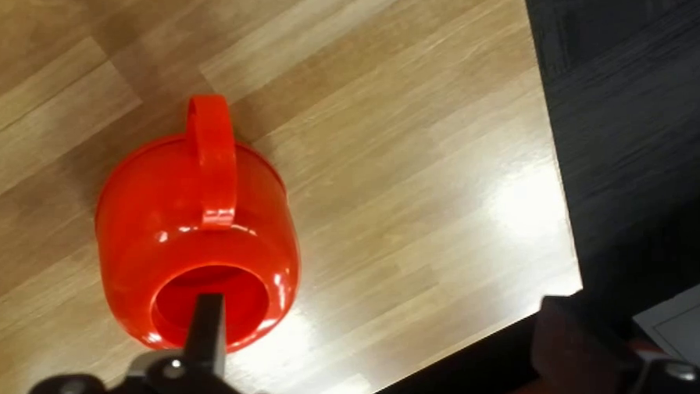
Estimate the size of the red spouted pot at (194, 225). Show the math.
True size ≈ 12.1 cm
Edges: (131, 154), (261, 336)
Size in pixels = √((261 − 131)² + (336 − 154)²) = 224 px
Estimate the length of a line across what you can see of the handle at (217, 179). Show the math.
True size ≈ 6.1 cm
Edges: (203, 95), (225, 228)
Size in pixels = √((225 − 203)² + (228 − 95)²) = 135 px
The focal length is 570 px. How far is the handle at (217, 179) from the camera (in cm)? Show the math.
Distance from the camera = focal length × true size ÷ size in pixels = 570 × 6.1 ÷ 135 = 25.8 cm
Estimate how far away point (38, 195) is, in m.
0.33
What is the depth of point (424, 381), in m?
2.05
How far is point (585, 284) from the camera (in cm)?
190.3
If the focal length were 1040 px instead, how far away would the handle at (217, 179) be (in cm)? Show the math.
Distance from the camera = focal length × true size ÷ size in pixels = 1040 × 6.1 ÷ 135 = 47.0 cm
